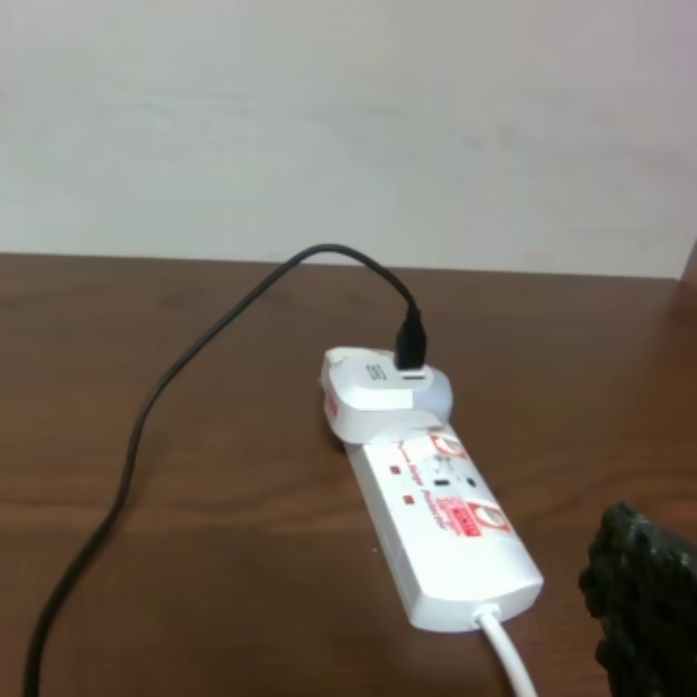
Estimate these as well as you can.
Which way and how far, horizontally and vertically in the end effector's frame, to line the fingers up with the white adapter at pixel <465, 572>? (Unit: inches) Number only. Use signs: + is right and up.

(3.6, -5.5)

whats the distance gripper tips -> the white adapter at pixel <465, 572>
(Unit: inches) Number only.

8.6

